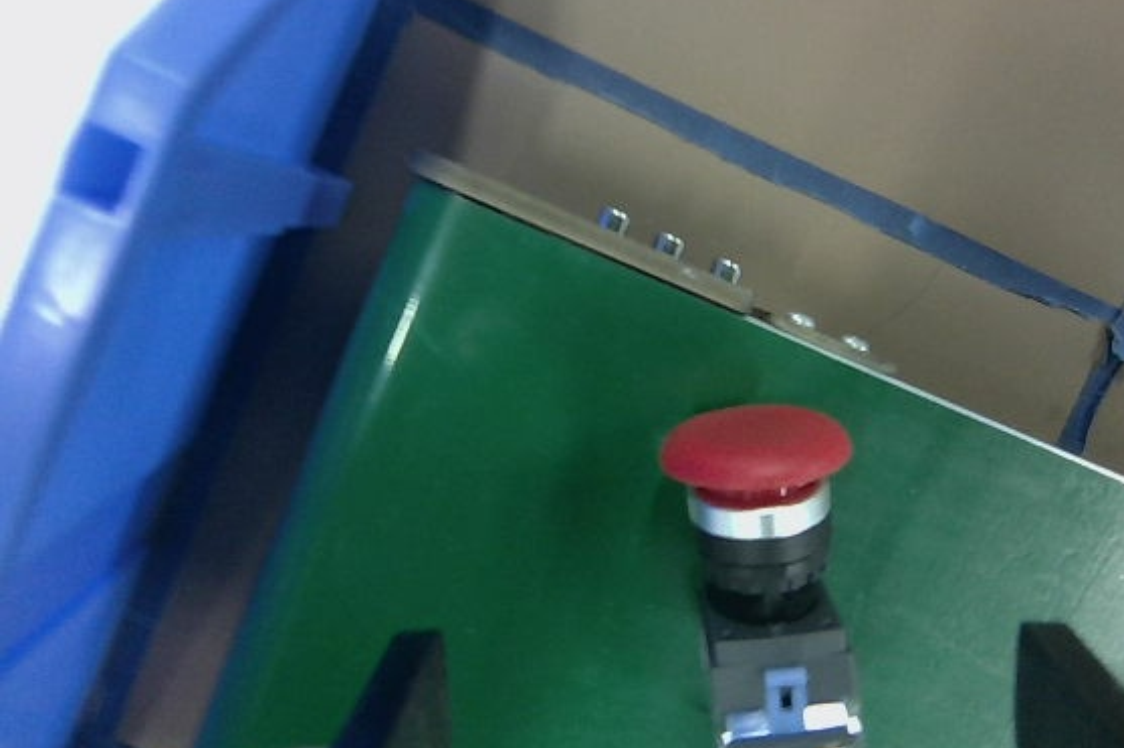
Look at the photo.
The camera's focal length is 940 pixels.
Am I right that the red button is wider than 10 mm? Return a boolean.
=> true
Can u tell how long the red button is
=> 43 mm
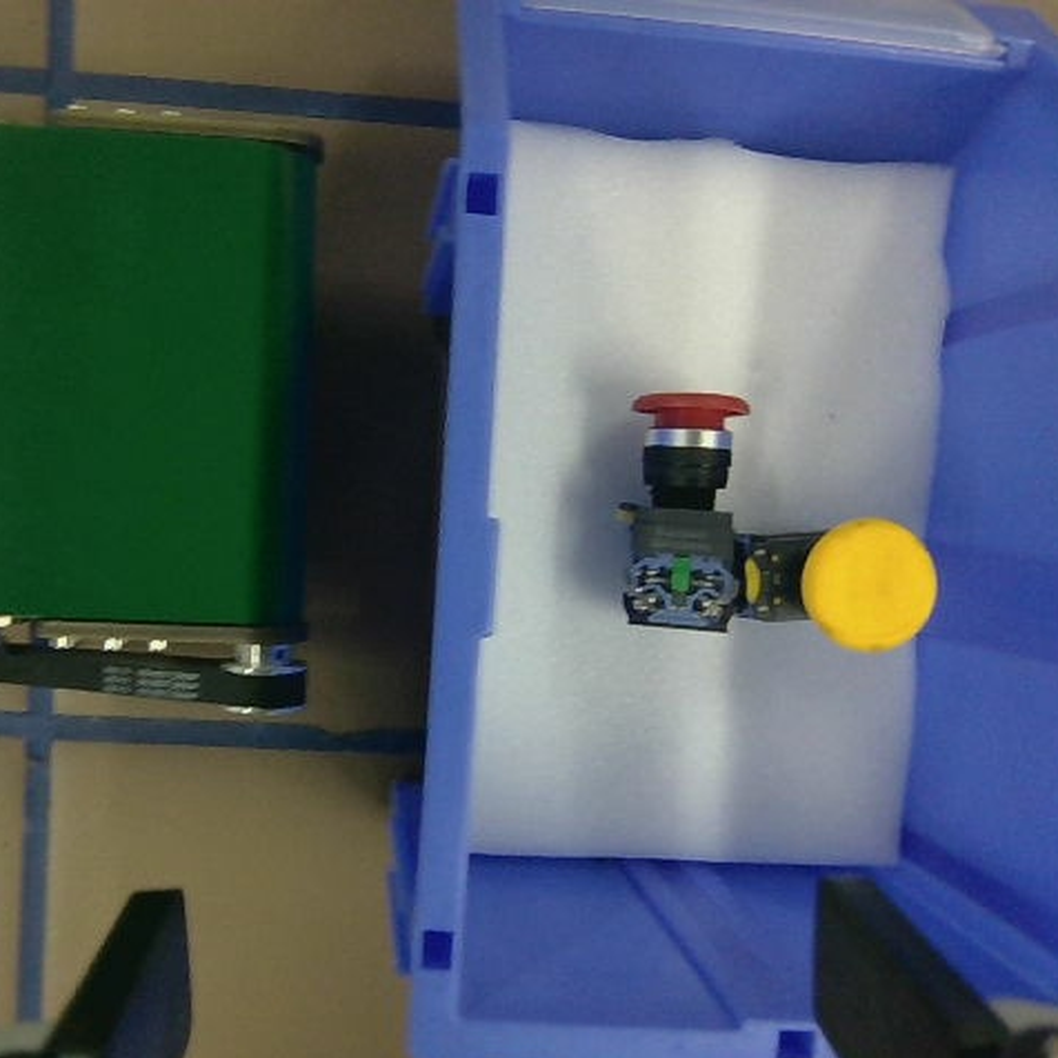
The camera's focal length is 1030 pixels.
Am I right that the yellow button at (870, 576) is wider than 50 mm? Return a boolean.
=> false
